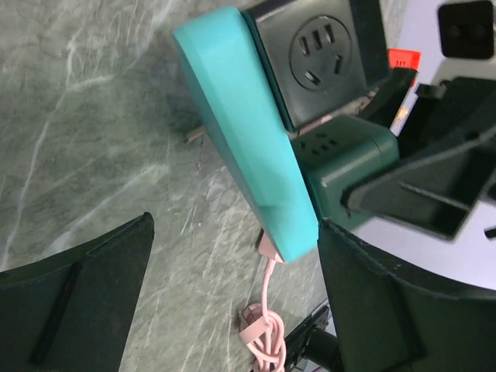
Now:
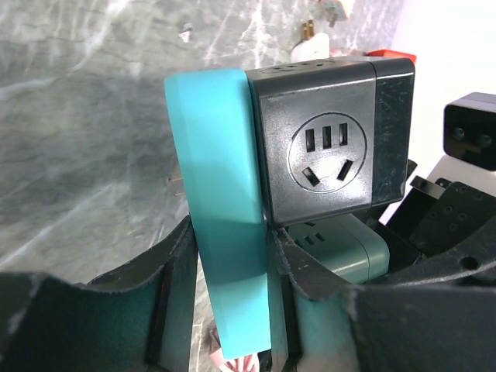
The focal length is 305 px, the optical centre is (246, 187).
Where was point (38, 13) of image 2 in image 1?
[104, 25]
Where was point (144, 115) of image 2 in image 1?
[180, 107]
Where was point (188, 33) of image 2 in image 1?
hidden
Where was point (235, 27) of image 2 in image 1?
hidden
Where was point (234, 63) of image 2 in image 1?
hidden
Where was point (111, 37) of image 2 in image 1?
[154, 42]
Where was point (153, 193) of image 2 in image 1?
[188, 175]
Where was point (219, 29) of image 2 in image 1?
hidden
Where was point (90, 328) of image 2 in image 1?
on the gripper
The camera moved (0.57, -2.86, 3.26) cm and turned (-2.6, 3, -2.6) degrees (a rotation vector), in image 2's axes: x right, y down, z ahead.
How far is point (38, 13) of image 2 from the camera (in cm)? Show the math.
In image 1: (104, 25)
Lens distortion: small
Without the rotation = (104, 25) rotated by (2.6, -3, 2.6) degrees = (88, -5)
Disparity in x = 88 - 38 = 50 px
Pixels from centre = 88 - 246 = -158 px
Depth = (focal length * move right - pixels from centre * move ahead) / disparity = (305 * 0.57 - (-158) * 3.26) / 50 = (173.85 - (-515.08)) / 50 = 688.93 / 50 = 13.8 cm
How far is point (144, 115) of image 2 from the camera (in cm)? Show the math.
In image 1: (180, 107)
Lens distortion: small
Without the rotation = (180, 107) rotated by (2.6, -3, 2.6) degrees = (166, 88)
Disparity in y = 88 - 115 = -27 px
Pixels from centre = 88 - 187 = -99 px
Depth = (focal length * move down - pixels from centre * move ahead) / disparity = (305 * (-2.86) - (-99) * 3.26) / (-27) = (-872.3 - (-322.74)) / (-27) = -549.56 / (-27) = 20.4 cm
